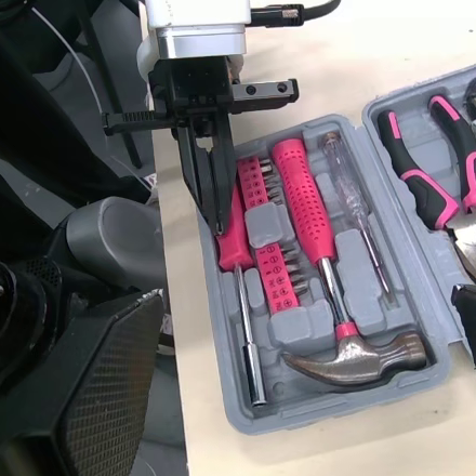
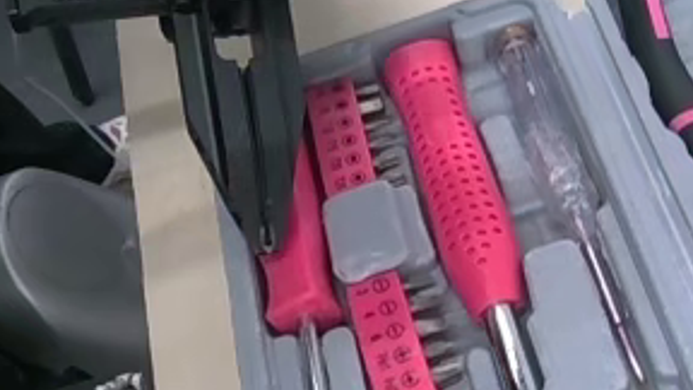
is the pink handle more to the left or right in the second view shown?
right
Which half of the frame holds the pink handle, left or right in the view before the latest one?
right
